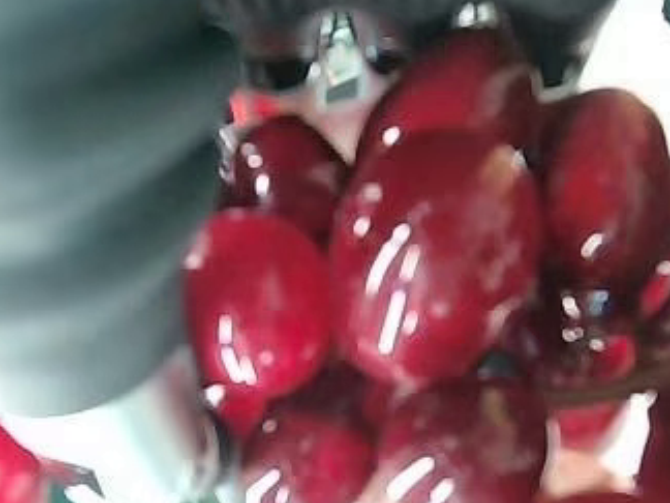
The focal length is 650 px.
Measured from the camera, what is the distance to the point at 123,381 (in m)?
0.071

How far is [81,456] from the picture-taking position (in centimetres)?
7.7

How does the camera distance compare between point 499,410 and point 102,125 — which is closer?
point 102,125

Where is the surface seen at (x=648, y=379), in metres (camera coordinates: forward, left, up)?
(0.086, -0.040, -0.017)

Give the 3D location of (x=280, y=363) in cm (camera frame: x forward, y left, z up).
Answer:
(8.4, 0.7, -1.4)

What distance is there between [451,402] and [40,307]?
0.051 meters

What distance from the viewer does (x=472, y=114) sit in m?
0.086

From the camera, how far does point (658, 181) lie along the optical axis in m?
0.087

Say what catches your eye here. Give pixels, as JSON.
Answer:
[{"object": "red grapes", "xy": [495, 367]}]

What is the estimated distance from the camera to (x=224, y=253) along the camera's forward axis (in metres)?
0.085

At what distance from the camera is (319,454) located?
0.091 metres

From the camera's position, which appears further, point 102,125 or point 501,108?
point 501,108

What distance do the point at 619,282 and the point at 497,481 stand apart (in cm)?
3.0

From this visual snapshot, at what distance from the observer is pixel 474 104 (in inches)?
3.41

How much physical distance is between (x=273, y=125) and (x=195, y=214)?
0.041 m

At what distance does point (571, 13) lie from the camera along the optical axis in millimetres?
90
